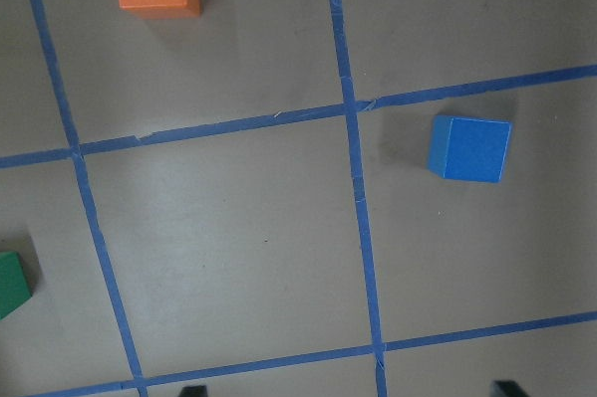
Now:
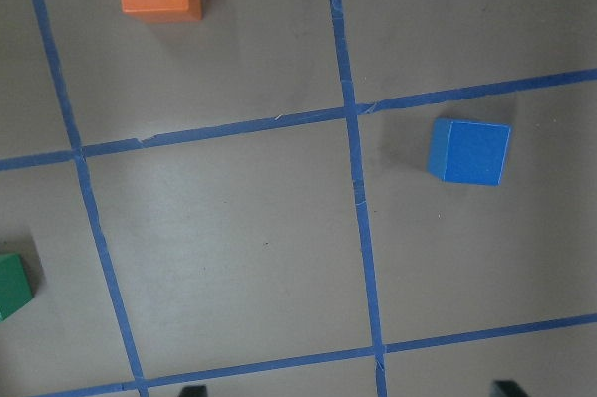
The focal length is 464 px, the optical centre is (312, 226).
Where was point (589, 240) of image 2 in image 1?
[590, 237]
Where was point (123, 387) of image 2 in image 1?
[122, 386]
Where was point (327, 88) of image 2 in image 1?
[326, 84]
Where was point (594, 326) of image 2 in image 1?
[595, 324]
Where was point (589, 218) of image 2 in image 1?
[590, 215]
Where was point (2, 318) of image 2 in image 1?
[0, 317]
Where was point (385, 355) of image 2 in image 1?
[385, 353]
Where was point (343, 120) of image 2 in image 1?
[342, 117]
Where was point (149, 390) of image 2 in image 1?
[149, 389]
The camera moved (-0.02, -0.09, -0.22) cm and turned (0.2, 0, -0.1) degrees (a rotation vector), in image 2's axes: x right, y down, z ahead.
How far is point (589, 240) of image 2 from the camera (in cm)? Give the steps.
Same point in image 1: (590, 237)
Lens distortion: small
Corrected for the turn = (590, 237) rotated by (-0.2, 0, 0.1) degrees = (590, 239)
Parallax in x = 590 - 589 = 1 px, too small to triangulate
Estimated depth: about 44.7 cm
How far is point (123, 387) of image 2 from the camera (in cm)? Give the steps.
Same point in image 1: (122, 386)
Lens distortion: small
Corrected for the turn = (122, 386) rotated by (-0.2, 0, 0.1) degrees = (121, 387)
Parallax in x = 121 - 123 = -2 px, too small to triangulate
Estimated depth: about 47.5 cm
